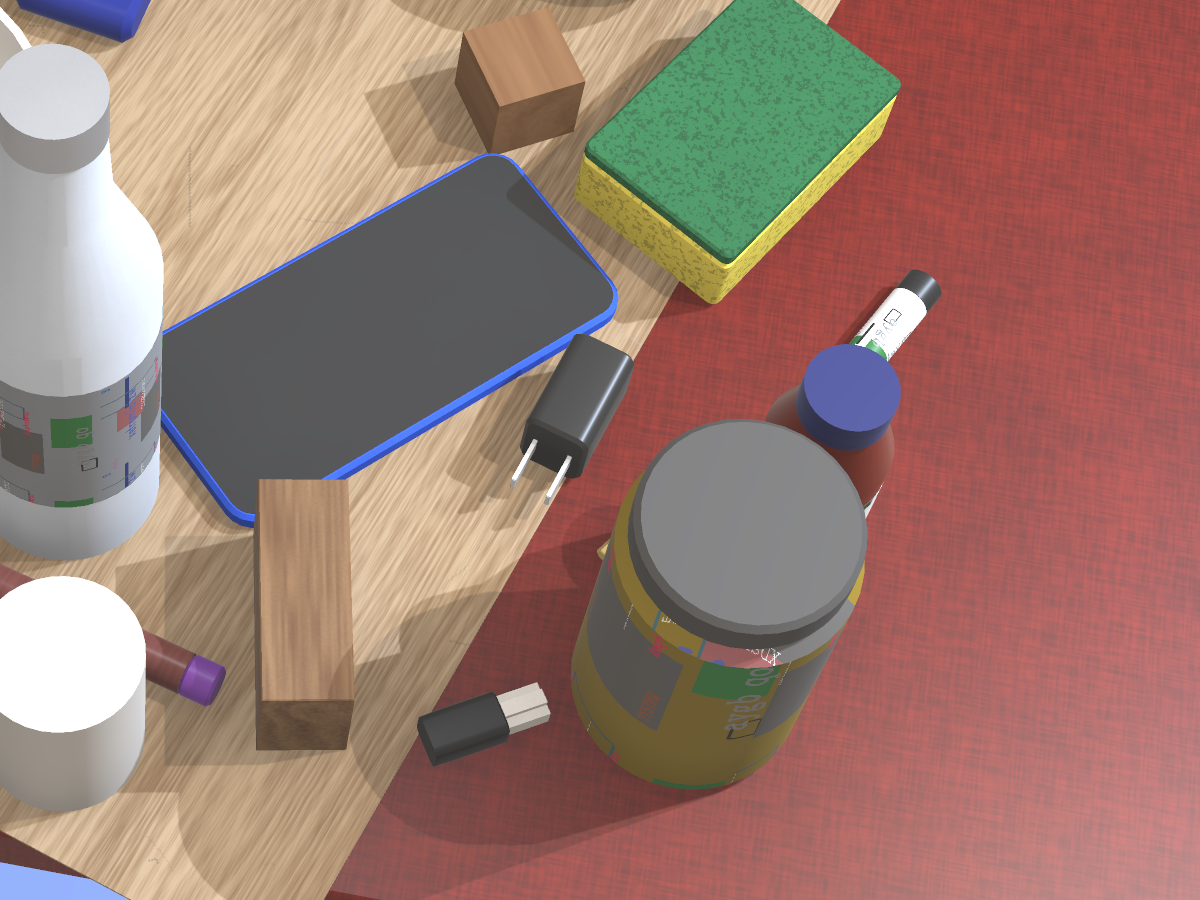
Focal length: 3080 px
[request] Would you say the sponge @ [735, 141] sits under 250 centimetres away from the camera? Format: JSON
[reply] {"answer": true}
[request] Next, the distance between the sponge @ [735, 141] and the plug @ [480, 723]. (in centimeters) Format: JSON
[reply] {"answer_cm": 23}
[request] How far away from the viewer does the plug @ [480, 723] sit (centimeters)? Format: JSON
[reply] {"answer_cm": 98}
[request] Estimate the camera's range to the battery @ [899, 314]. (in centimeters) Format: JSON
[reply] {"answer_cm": 107}
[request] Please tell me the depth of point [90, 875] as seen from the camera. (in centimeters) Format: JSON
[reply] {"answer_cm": 96}
